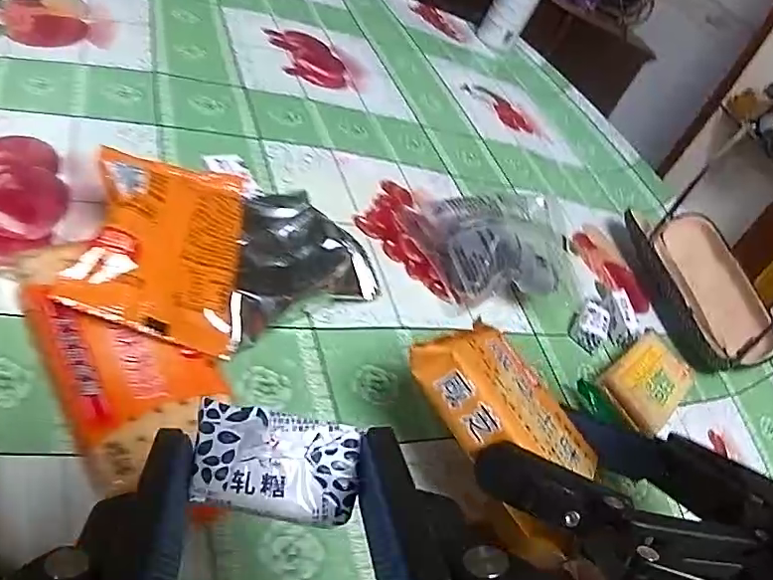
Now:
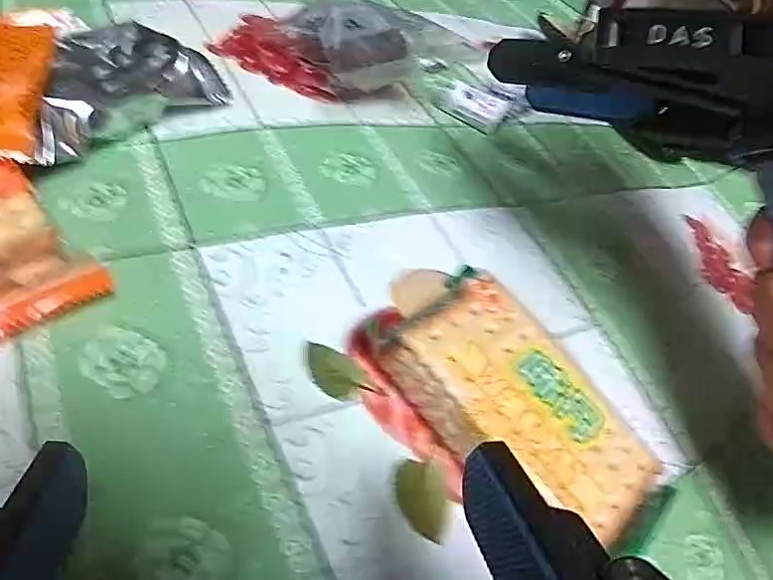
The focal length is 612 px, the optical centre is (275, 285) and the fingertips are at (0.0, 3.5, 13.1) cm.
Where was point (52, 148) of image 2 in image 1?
[238, 340]
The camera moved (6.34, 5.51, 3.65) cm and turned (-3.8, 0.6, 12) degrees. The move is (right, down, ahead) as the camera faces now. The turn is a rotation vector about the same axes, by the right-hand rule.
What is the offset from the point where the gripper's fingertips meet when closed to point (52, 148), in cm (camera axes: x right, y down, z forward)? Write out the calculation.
Same point in image 1: (238, 340)
Lens distortion: too large to triangulate
Depth by eye ≈ 20.0 cm
Right of the camera ≈ -7.8 cm
Down from the camera ≈ -4.8 cm
From the fingertips = (right, down, depth) − fingertips = (-7.8, -4.8, 20.0) − (0.0, 3.5, 13.1) = (-7.8, -8.3, 6.9) cm
Between the fingers? no
